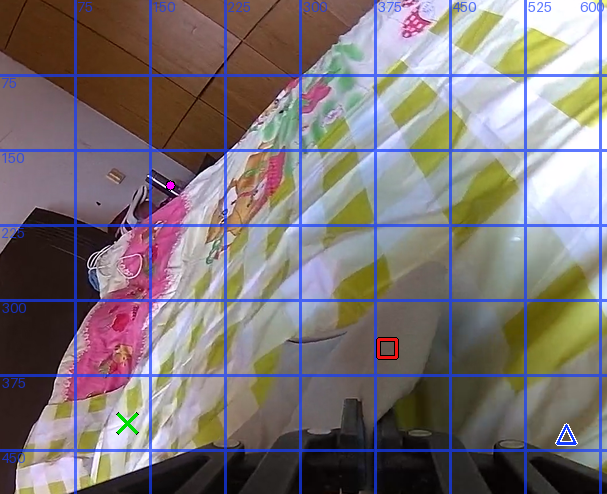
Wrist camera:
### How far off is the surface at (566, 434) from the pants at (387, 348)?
84 mm

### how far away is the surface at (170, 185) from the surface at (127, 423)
Roughly 1401 mm in a straight line.

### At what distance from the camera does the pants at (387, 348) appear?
156 mm from the camera.

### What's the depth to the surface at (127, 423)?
It's about 701 mm away.

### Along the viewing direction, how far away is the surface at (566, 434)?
Its depth is about 137 mm.

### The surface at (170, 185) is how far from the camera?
About 1931 mm.

